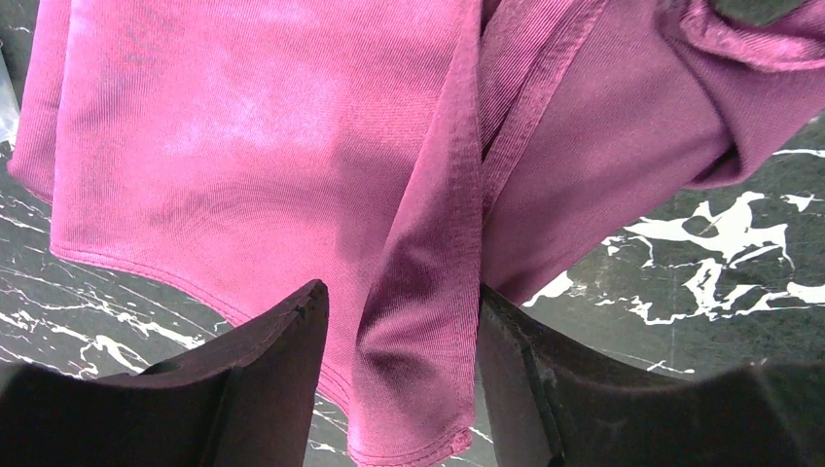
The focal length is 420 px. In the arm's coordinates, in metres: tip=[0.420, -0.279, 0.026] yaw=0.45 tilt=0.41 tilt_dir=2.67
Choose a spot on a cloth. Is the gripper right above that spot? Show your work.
Cloth: pixel (402, 150)
Going straight down, the gripper lands at: (398, 287)
Gap right in the image ~ 0.000 m
Gap up in the image ~ 0.049 m
Image right, in the arm's axes = (cos(yaw), sin(yaw)) = (cos(0.45), sin(0.45)) = (0.900, 0.435)
Image up, in the arm's axes = (-sin(yaw), cos(yaw)) = (-0.435, 0.900)
Move = gap right * image right + gap up * image up = 0.000 * (0.900, 0.435) + 0.049 * (-0.435, 0.900) = (-0.021, 0.044) m
New position = tip + move = (0.420, -0.279) + (-0.021, 0.044) = (0.399, -0.235) m
Length of the move = sqrt((-0.021)**2 + 0.044**2) = 0.049 m
Lined up (within 0.02 m)? 0.049 >= 0.02, so no
